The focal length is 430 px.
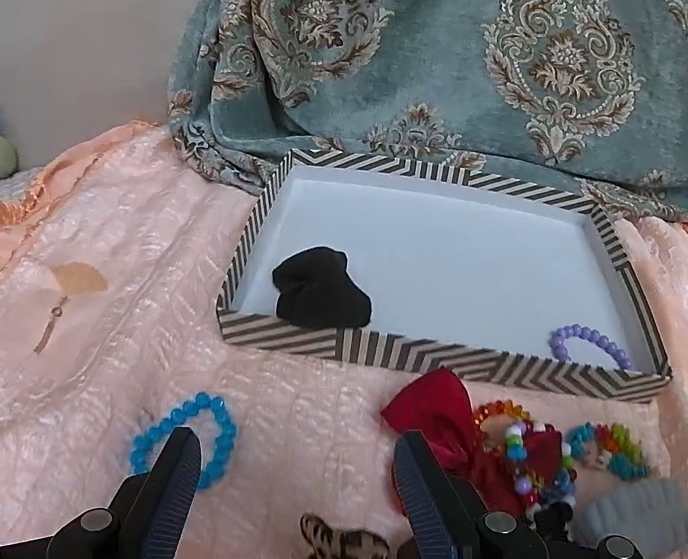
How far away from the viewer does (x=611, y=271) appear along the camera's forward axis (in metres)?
0.351

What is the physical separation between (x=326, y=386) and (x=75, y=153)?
47.6 centimetres

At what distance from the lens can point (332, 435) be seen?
9.13 inches

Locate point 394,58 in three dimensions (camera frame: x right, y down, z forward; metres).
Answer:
(0.062, -0.252, 0.442)

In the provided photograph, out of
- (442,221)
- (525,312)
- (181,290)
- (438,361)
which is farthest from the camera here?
(442,221)

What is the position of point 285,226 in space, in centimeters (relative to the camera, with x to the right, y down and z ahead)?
(-5.1, -4.7, 37.8)

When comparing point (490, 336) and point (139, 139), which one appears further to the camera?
point (139, 139)

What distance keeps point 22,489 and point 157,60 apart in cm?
53.5

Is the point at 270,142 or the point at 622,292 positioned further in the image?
the point at 270,142

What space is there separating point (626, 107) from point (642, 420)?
38.8cm

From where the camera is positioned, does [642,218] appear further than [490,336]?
Yes

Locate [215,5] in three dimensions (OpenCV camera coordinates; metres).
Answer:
(-0.134, -0.322, 0.408)

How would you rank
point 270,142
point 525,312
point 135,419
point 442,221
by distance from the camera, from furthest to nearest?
point 270,142 → point 442,221 → point 525,312 → point 135,419

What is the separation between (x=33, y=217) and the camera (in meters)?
0.387

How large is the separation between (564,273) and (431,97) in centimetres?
24.4

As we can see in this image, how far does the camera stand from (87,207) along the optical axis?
385 millimetres

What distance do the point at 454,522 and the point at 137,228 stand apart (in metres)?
0.385

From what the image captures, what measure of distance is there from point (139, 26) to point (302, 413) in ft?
1.761

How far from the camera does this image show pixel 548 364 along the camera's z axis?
0.244 meters

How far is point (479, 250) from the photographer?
14.52 inches

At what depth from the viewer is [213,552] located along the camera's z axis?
0.173 meters

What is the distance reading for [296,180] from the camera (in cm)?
43.0

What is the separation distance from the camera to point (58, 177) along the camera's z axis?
0.458 m
